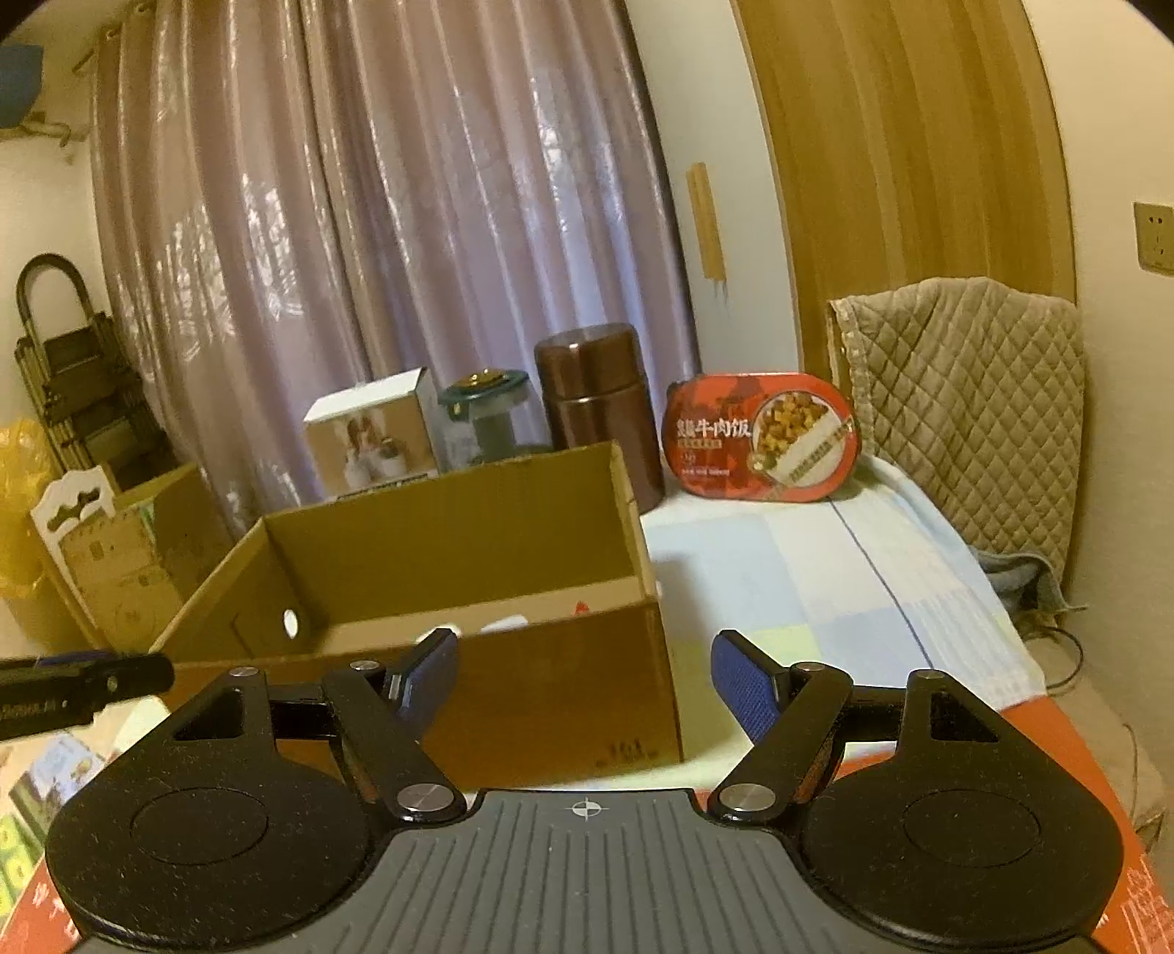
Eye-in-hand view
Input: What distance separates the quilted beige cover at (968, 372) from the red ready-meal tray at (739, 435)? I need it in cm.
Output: 32.0
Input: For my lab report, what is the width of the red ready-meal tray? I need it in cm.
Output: 12.9
